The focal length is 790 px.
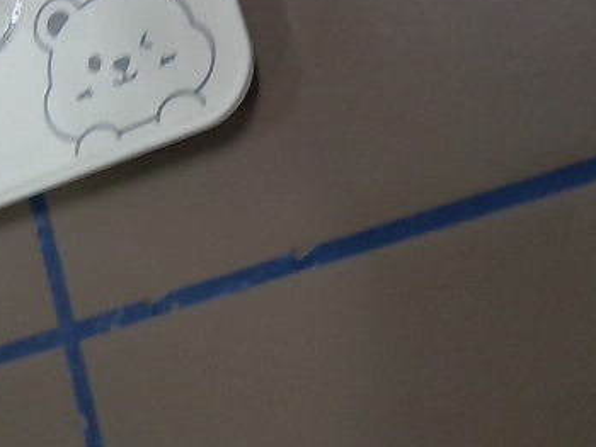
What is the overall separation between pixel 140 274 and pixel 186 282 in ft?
0.085

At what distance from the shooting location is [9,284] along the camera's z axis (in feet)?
1.376

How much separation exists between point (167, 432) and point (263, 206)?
118 millimetres

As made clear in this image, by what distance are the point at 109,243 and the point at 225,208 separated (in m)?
0.066

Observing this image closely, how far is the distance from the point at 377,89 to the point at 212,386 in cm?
16.0

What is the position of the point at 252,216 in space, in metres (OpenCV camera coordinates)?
(-0.021, -0.003, 0.375)

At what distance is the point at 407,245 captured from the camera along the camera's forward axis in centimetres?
35.1

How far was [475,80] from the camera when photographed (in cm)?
34.3

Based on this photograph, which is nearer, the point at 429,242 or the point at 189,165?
the point at 429,242

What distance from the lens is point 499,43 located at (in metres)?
0.340

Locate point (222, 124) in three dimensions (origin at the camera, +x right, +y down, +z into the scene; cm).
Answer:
(-3.7, -4.8, 38.2)

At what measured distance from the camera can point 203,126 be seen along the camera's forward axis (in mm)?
371

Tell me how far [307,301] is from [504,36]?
147 mm

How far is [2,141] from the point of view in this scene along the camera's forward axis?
1.384ft

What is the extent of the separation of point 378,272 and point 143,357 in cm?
12.5

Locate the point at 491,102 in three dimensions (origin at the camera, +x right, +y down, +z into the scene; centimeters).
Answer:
(8.4, -5.2, 34.0)

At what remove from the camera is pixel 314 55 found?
367 millimetres

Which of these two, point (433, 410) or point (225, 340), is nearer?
point (433, 410)

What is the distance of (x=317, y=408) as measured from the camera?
1.187ft

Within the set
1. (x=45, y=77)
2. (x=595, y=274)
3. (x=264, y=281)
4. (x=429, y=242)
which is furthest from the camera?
(x=45, y=77)

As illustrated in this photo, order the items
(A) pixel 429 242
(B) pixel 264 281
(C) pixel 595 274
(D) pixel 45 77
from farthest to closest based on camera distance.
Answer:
(D) pixel 45 77
(B) pixel 264 281
(A) pixel 429 242
(C) pixel 595 274

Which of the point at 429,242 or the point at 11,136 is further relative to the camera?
the point at 11,136

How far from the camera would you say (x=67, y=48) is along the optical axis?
1.347 feet
